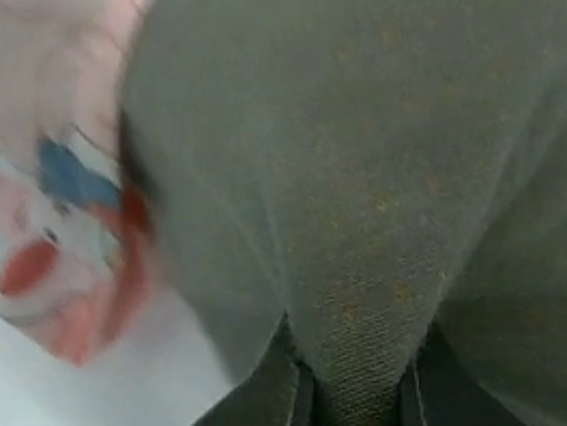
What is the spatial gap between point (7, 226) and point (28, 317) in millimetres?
41

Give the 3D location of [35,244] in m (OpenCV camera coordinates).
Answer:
(-0.086, 0.011, 0.304)

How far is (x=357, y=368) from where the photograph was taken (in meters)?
0.107

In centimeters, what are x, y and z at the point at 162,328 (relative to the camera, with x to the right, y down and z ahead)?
(-4.0, 3.8, 29.0)

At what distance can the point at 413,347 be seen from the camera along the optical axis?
4.47 inches

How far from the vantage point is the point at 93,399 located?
310mm

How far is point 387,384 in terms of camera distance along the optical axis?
4.24 inches

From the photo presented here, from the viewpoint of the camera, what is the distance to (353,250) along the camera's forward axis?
0.115 meters

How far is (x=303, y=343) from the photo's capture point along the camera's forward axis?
0.118 metres

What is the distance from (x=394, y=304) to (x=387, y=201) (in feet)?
0.051

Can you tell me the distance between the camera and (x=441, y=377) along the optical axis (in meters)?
0.104

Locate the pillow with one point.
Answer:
(404,78)

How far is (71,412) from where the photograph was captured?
0.317 metres
